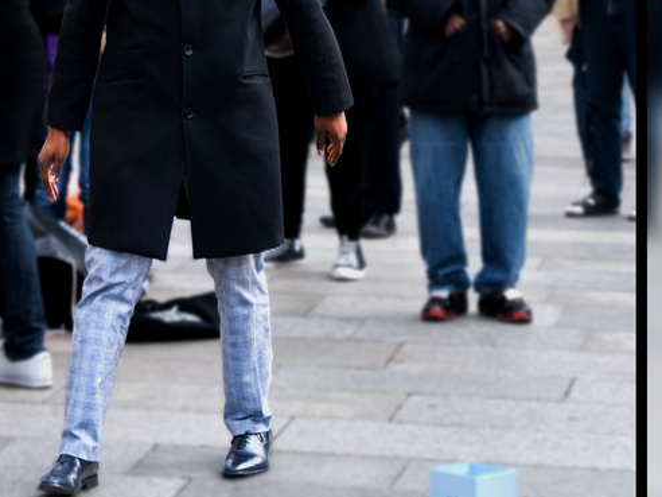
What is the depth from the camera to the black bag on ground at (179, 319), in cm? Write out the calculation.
Opposite edges: (130, 321), (218, 314)
Physical size parallel to the image plane ≈ 33.8 cm
Apparent size = sqrt((218 - 130)^2 + (321 - 314)^2) = 88 px
Focal length ≈ 2190 px
Depth = focal length * physical size / apparent size = 2190 * 33.8 / 88 = 841.2 cm
